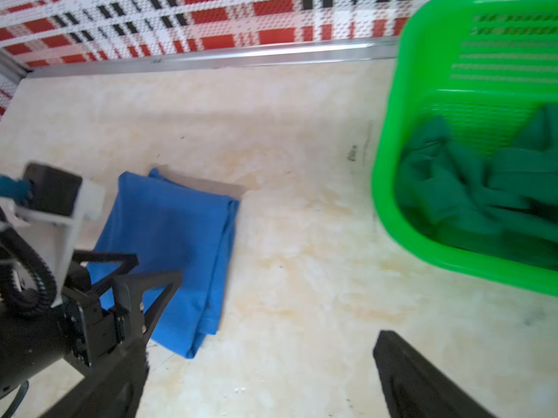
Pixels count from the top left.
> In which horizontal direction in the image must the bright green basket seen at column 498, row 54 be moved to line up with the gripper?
Left
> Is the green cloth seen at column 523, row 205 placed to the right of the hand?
Yes
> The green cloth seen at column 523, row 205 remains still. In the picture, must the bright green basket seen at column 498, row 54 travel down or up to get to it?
Down
